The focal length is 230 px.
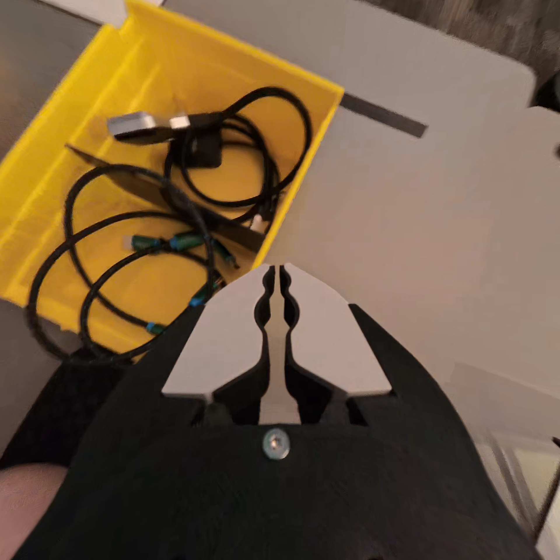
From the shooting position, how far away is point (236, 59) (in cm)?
21.6

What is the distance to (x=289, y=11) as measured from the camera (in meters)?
0.338

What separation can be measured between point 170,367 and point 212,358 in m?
0.012

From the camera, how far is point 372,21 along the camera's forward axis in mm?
341

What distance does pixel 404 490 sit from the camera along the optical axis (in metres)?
0.044

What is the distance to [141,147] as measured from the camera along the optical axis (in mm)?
277

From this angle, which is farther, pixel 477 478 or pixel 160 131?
pixel 160 131

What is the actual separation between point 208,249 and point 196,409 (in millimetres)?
164

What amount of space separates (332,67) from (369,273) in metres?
0.293

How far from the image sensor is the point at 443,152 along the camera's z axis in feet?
1.029

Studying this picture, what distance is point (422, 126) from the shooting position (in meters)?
0.318

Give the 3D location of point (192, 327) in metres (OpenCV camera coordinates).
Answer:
(-0.032, 0.017, 0.086)

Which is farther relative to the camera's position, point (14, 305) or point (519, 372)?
point (519, 372)

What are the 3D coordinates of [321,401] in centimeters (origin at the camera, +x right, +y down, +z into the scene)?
(1.2, 3.5, 6.9)

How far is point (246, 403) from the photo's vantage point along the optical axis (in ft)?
0.240

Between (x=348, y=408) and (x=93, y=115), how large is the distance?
12.26 inches

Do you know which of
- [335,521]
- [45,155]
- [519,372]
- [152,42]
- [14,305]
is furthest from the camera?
[519,372]
